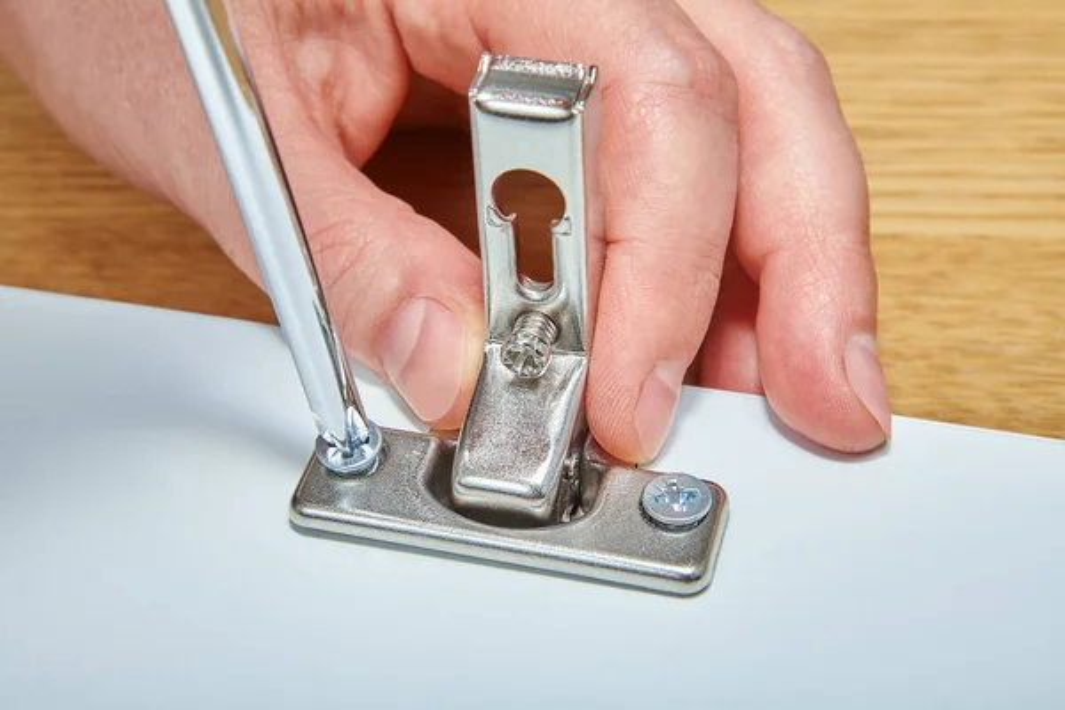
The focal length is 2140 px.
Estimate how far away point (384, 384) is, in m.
0.244
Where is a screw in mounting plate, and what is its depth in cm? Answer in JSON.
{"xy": [677, 501], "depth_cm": 21.9}
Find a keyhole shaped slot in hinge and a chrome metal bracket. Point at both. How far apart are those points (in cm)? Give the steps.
Keyhole shaped slot in hinge: pixel (531, 222), depth ≈ 28.8 cm
Chrome metal bracket: pixel (531, 391), depth ≈ 22.3 cm
Difference in the image plane ≈ 2.2 cm
Depth difference = 28.8 - 22.3 = 6.5 cm
Total distance = √(difference in the image plane² + depth difference²) = √(2.2² + 6.5²) = 6.9 cm
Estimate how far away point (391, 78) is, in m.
0.300
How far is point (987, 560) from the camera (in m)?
0.216
